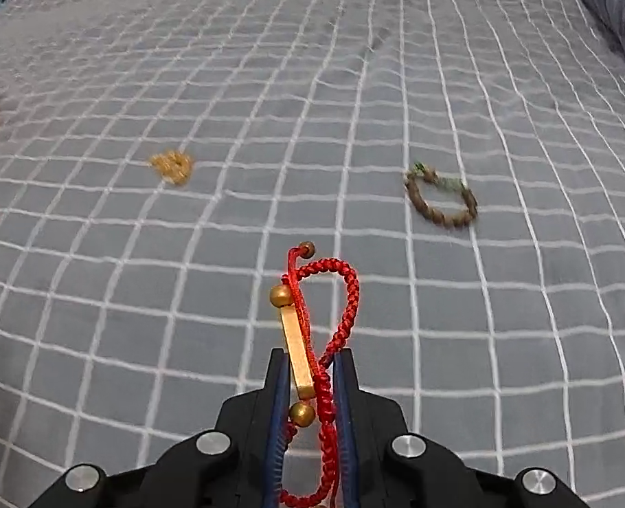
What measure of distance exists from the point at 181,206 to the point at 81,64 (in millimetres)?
400

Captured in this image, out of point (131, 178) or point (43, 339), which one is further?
point (131, 178)

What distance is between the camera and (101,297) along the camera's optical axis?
26.0 cm

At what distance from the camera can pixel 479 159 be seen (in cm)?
35.5

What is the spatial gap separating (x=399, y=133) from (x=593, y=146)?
22.7cm

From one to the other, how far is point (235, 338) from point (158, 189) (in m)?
0.156

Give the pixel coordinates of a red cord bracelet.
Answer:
(329,355)

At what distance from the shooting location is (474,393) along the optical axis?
223mm

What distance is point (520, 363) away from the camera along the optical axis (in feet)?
0.761

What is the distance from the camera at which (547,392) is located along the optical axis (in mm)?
219

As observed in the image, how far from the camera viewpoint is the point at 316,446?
0.684 ft

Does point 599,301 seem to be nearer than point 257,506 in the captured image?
No

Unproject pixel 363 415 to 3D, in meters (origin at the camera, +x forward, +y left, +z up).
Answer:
(0.085, -0.011, -0.034)

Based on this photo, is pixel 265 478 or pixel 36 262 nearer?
pixel 265 478

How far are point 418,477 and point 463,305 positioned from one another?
0.684 ft

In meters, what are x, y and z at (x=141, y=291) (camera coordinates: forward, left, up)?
(0.264, 0.114, -0.024)

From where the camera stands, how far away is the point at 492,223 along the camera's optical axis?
0.302 metres

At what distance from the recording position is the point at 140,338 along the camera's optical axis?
24.3 centimetres
